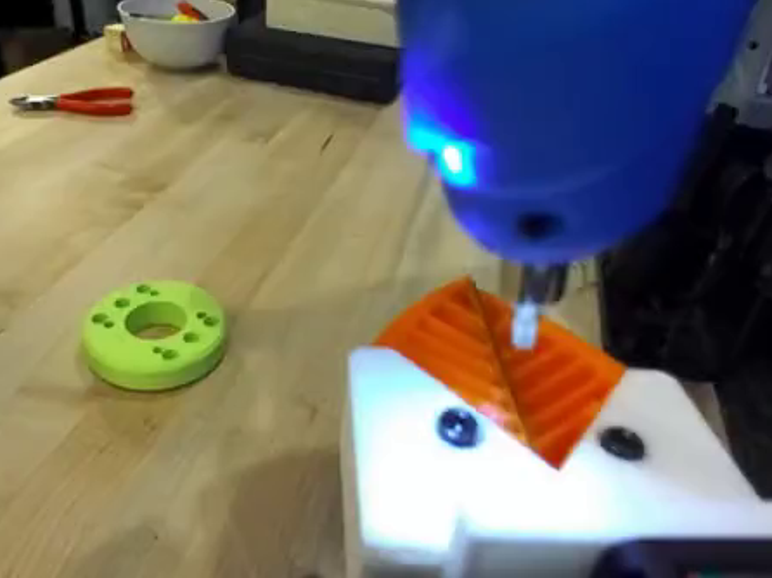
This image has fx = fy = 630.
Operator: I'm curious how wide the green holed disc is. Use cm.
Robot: around 8.5 cm
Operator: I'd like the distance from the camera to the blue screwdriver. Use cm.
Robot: around 7.2 cm
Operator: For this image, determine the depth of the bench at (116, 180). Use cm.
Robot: around 58.6 cm
